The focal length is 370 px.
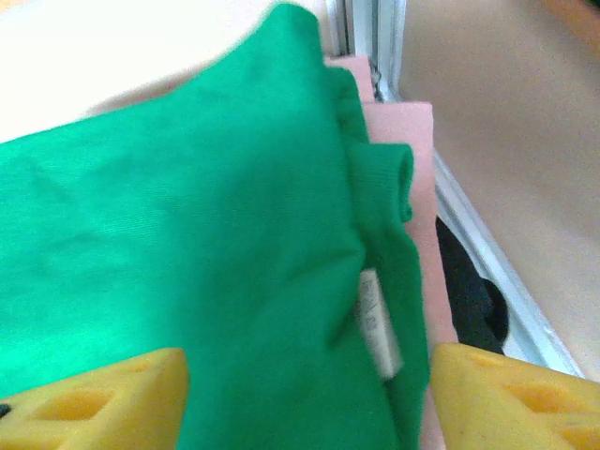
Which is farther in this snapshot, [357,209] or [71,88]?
[71,88]

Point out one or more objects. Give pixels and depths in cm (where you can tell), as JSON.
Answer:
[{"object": "metal rail", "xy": [487, 253], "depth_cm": 25.3}, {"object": "green t-shirt", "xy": [187, 234], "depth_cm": 11.9}, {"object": "pink t-shirt", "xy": [416, 147]}]

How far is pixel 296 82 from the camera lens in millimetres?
122

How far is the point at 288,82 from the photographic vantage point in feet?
0.40

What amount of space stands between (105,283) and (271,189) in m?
0.06

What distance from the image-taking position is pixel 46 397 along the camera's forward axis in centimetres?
6.8

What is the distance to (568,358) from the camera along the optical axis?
0.23 metres

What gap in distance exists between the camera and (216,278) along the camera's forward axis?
0.11 m

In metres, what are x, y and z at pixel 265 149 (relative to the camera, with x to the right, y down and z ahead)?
(-0.011, -0.026, 0.122)

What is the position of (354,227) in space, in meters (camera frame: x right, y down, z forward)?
(0.017, -0.001, 0.113)

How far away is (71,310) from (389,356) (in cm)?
10.2

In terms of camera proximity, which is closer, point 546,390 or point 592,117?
point 546,390

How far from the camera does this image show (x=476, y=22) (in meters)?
0.17

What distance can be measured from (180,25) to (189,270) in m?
0.19

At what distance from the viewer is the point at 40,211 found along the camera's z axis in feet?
0.47

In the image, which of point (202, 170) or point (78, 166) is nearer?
point (202, 170)

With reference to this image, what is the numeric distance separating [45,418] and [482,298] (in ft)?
0.52

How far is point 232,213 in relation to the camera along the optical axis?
118 millimetres
